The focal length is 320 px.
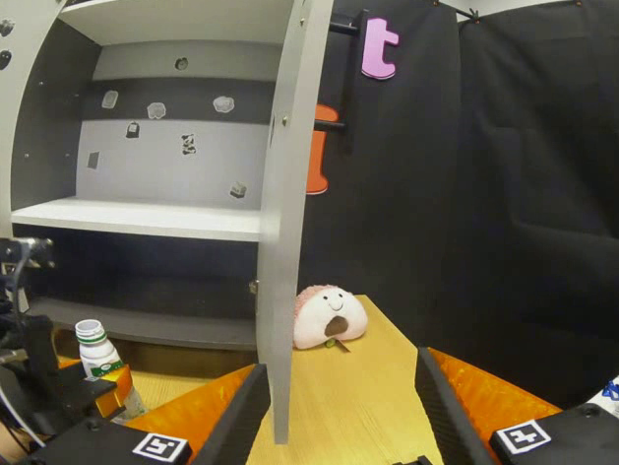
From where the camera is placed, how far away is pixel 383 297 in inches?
43.49

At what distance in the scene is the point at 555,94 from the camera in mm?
656

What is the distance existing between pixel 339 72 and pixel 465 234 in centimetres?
76.8

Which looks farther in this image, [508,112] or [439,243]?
[439,243]

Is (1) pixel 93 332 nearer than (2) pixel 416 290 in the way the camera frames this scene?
Yes

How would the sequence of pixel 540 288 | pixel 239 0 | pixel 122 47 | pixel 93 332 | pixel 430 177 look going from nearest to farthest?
1. pixel 93 332
2. pixel 239 0
3. pixel 122 47
4. pixel 540 288
5. pixel 430 177

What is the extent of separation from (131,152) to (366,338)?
829mm

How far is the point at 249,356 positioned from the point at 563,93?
1.249 m

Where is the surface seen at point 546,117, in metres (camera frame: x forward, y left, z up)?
(0.705, -0.729, 0.406)

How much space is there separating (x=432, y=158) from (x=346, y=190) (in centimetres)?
34.5

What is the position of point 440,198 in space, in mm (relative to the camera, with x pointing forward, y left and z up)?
(1048, -467, 138)

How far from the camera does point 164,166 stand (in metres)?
0.690

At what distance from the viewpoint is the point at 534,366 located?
2.458 ft

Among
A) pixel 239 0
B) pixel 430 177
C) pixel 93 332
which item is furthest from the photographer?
pixel 430 177

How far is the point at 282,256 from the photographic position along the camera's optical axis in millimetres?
223

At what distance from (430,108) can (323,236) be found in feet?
2.096

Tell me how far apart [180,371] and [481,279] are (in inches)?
38.59

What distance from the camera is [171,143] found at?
2.235ft

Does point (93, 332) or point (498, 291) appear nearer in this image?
point (93, 332)

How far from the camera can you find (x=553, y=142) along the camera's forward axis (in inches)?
27.62

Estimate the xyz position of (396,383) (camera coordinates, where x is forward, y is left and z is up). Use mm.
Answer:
(618, -190, -392)

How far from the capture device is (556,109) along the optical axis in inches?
26.29

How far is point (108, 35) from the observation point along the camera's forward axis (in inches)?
19.05
